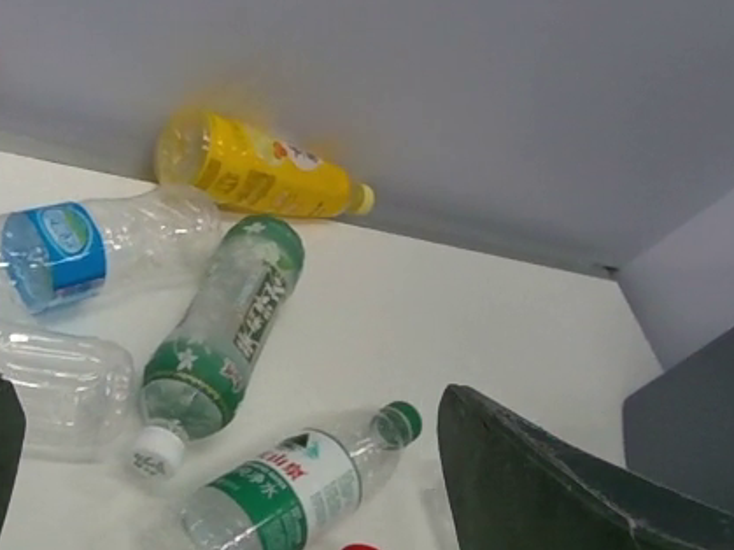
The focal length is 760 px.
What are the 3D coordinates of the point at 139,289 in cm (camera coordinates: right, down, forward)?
(-16.3, 1.0, 52.6)

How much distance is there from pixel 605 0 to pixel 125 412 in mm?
496

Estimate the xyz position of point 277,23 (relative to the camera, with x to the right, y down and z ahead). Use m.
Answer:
(-0.067, -0.184, 0.562)

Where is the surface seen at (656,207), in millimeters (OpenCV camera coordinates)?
(326, -76, 937)

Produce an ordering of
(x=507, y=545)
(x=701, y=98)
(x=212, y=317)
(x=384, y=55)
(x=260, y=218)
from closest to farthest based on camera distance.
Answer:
(x=507, y=545), (x=212, y=317), (x=260, y=218), (x=384, y=55), (x=701, y=98)

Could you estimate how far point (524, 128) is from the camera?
0.749m

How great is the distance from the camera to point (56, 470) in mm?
415

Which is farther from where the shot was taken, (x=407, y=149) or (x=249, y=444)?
(x=407, y=149)

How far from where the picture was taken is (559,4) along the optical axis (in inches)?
25.02

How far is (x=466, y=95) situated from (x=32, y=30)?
0.365m

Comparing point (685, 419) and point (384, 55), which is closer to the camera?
point (384, 55)

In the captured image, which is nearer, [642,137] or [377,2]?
[377,2]

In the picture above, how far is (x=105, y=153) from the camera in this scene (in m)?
0.591

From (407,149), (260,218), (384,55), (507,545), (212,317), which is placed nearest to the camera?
(507,545)

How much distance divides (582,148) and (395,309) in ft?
0.869

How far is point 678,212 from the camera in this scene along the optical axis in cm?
95.9

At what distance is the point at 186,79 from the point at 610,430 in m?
0.530

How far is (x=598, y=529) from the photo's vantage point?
8.3cm

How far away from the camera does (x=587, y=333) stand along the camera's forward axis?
877mm

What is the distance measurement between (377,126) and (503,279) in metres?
0.245

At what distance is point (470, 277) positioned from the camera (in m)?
0.803

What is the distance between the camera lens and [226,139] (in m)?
0.572

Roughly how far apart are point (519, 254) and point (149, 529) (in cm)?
61.6
